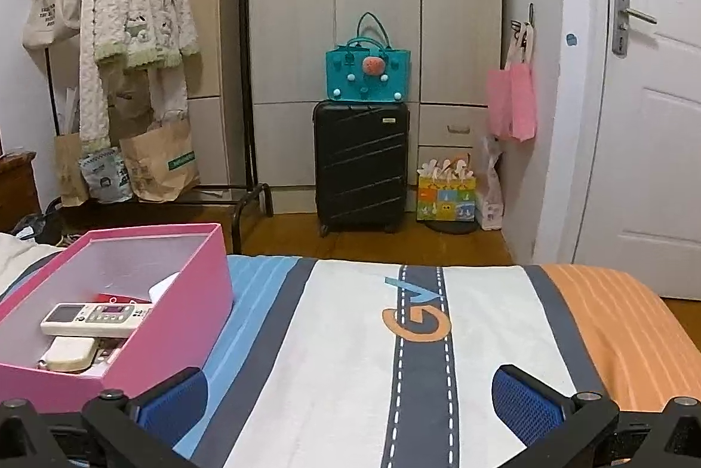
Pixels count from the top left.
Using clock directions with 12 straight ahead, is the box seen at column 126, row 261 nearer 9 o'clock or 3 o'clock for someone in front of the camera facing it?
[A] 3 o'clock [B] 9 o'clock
[A]

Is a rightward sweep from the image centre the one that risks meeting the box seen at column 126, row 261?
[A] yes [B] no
[B]

